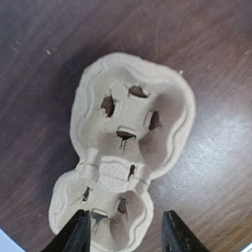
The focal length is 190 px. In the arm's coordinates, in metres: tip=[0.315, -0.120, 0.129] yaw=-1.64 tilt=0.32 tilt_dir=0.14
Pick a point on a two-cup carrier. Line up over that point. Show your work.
Two-cup carrier: pixel (130, 131)
Going straight down, the gripper lands at: (132, 165)
Offset right in the picture ≈ -0.004 m
Offset up in the picture ≈ 0.027 m
Picture right, in the arm's axes = (cos(yaw), sin(yaw)) = (cos(-1.64), sin(-1.64)) = (-0.069, -0.998)
Picture up, in the arm's axes = (-sin(yaw), cos(yaw)) = (0.998, -0.069)
Move = offset right × picture right + offset up × picture up = -0.004 × (-0.069, -0.998) + 0.027 × (0.998, -0.069) = (0.027, 0.002) m
Target = tip + move = (0.315, -0.120) + (0.027, 0.002) = (0.342, -0.118) m
Distance to move = √(0.027² + 0.002²) = 0.027 m
Lined up before the move (within 0.02 m)? 0.027 ≥ 0.02, so no
